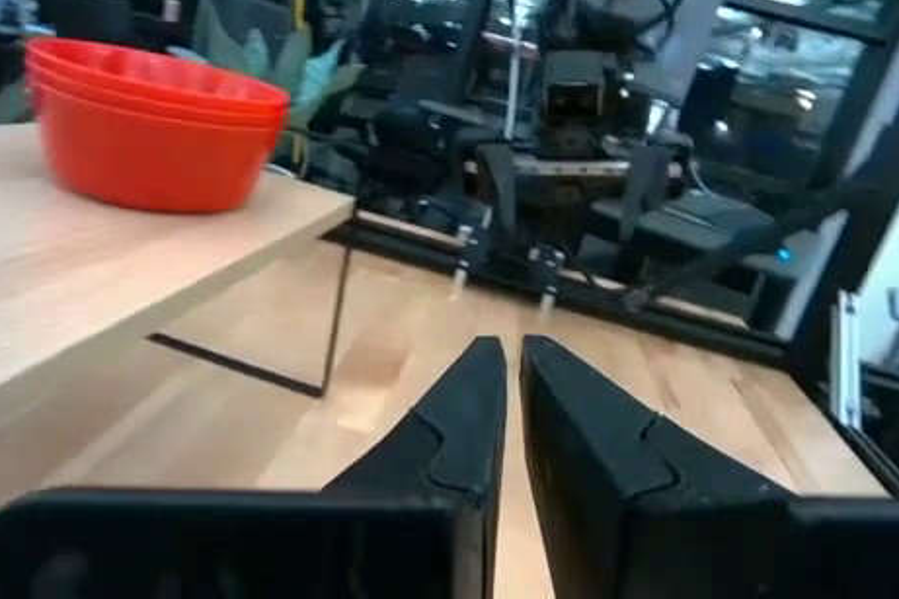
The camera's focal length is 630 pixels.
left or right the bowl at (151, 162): left
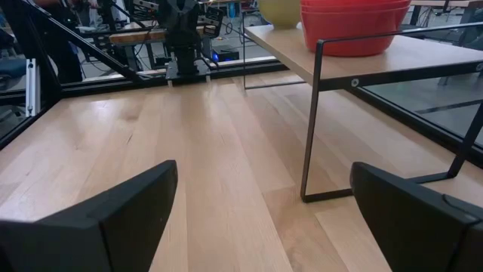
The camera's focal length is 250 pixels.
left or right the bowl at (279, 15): right
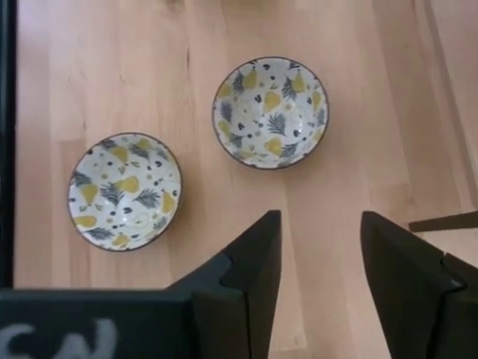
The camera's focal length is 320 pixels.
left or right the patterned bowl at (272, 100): left
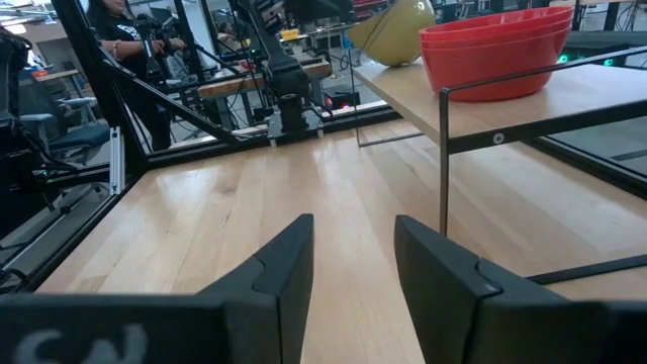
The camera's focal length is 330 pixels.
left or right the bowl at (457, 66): right
